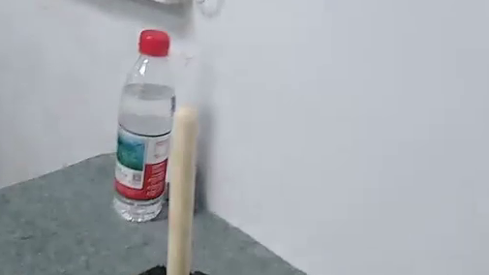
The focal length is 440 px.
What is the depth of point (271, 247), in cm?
51.9
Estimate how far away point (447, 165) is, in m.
0.353
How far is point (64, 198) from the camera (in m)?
0.575
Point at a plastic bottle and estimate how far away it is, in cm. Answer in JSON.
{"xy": [147, 98], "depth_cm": 45.7}
